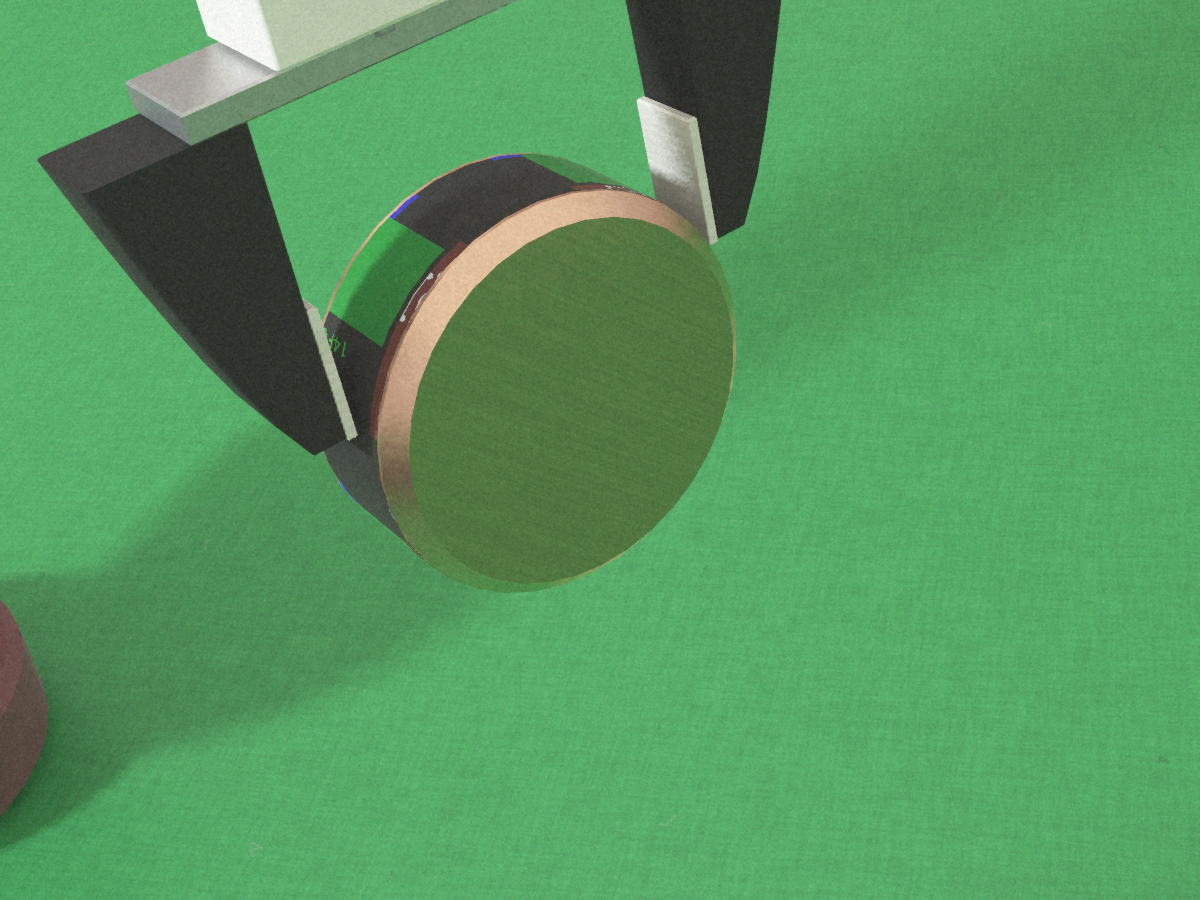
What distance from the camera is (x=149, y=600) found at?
67.2 cm

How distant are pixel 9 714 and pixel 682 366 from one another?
0.996 ft

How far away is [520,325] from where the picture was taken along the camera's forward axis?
14.05 inches

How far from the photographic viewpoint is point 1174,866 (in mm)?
519

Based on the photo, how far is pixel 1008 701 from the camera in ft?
1.892

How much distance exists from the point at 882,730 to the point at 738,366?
20.4 cm

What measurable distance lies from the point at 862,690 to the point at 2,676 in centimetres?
26.8

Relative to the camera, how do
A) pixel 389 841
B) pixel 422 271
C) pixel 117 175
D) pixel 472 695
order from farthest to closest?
pixel 472 695, pixel 389 841, pixel 422 271, pixel 117 175

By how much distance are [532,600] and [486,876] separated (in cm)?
11.9

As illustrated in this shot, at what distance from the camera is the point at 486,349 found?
35.4 centimetres

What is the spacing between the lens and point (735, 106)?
0.377 metres

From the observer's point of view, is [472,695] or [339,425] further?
[472,695]

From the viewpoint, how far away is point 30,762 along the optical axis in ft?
1.979

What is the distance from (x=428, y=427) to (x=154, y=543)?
1.216 feet

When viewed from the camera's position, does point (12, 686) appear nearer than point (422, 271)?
No

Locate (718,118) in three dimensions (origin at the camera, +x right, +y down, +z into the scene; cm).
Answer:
(2.3, -6.5, 37.6)

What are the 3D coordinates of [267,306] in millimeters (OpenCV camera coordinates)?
(-58, -25, 332)

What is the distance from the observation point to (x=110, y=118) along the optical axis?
3.272 ft

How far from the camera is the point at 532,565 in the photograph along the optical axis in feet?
1.254

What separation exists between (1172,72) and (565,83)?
11.53 inches

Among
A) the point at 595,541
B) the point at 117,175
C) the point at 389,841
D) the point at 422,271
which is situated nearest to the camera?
the point at 117,175

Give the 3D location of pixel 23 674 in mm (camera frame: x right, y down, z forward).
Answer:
(-183, 71, 605)
